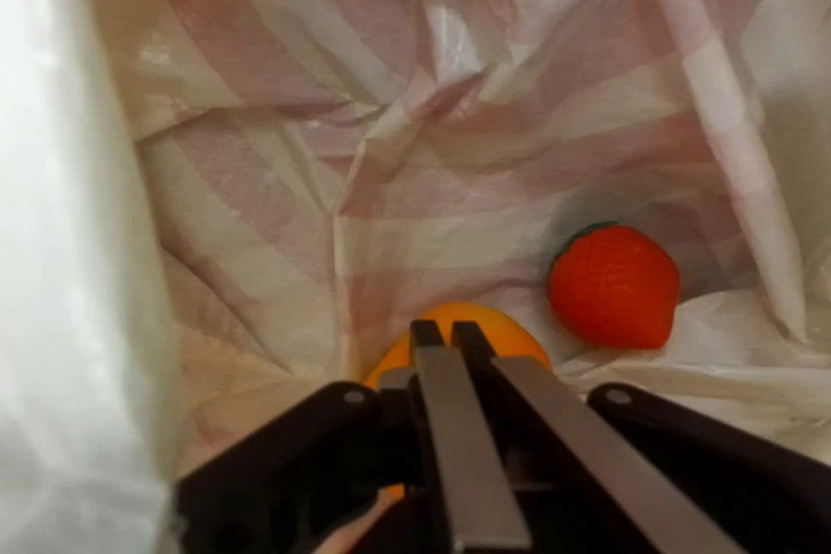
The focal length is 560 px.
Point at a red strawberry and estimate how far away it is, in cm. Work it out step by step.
Pixel: (613, 287)
Endpoints: (550, 272), (677, 299)
Apparent size = sqrt((677 - 550)^2 + (299 - 272)^2) = 130 px
Physical size: about 4.6 cm
Distance from the camera = focal length * physical size / apparent size = 560 * 4.6 / 130 = 19.8 cm
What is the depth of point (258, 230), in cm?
22.4
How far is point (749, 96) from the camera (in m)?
0.198
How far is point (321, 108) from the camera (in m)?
0.206
